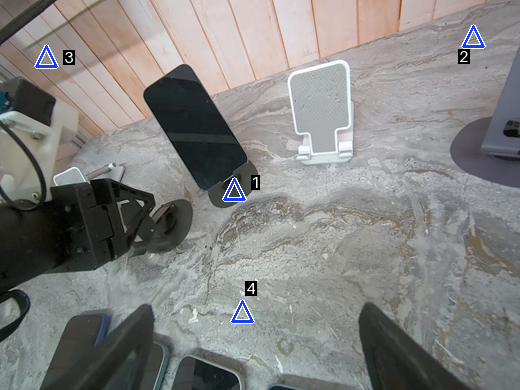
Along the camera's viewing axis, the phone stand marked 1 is 12.7 inches out.
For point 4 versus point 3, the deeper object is point 3.
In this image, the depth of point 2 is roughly 12.2 inches.
